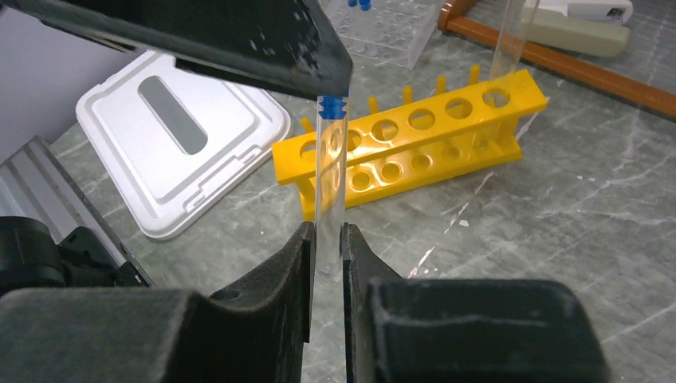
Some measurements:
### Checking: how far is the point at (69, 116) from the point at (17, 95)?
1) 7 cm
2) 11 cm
1

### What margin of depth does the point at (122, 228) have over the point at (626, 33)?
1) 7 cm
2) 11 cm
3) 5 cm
1

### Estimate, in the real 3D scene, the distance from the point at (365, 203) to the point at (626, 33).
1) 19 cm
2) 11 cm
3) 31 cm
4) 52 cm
3

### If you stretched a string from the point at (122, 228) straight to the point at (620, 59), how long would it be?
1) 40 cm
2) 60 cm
2

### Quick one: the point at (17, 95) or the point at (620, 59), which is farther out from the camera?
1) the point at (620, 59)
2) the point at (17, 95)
2

